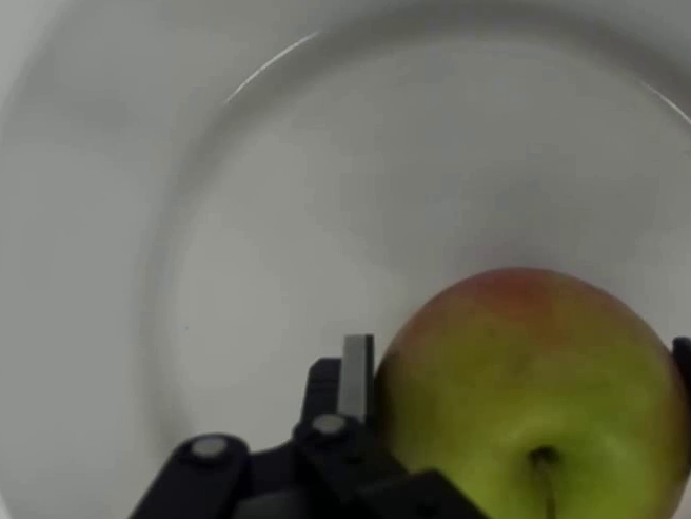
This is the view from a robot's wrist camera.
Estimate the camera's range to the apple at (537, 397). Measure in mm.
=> 133
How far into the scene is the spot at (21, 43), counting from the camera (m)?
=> 0.20
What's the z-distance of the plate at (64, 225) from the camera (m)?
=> 0.20
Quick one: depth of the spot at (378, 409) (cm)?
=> 15
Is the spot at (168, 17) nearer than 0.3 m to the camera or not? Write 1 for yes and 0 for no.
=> 1
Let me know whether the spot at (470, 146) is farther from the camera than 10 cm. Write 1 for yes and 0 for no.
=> 1
